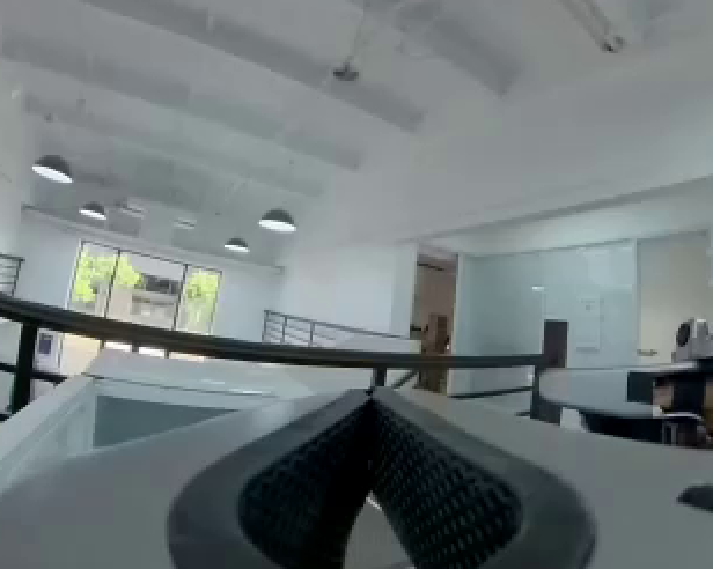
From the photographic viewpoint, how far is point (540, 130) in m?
2.95

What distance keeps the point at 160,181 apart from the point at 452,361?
695.6 centimetres

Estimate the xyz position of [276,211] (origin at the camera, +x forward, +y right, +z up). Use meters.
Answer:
(5.245, -1.239, 1.099)

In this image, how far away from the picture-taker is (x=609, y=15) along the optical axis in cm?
189.2

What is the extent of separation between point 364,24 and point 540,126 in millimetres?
2025

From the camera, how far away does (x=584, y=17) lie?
194.9cm

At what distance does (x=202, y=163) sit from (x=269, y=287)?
3.00 metres

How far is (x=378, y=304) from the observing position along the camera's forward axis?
5456 mm

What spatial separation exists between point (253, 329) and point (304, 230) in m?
2.36

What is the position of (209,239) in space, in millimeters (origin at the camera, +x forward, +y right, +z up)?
(7089, -3105, 881)

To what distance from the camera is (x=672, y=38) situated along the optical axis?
1775mm

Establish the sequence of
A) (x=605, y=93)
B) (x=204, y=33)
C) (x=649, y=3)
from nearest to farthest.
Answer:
(x=649, y=3), (x=605, y=93), (x=204, y=33)

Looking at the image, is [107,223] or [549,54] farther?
[107,223]

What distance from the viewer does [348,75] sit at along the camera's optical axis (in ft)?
8.03

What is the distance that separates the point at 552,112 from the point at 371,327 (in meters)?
3.89

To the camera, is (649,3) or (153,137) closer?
(649,3)

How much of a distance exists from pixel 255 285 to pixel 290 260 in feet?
3.00

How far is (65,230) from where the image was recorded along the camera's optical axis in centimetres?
609.9

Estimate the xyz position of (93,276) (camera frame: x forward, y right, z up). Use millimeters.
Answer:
(6273, -5299, -27)

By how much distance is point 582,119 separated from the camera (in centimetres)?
258.1

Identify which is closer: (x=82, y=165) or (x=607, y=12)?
(x=607, y=12)

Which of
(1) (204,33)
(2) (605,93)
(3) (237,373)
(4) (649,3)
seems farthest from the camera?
(1) (204,33)

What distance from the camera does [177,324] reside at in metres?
6.85
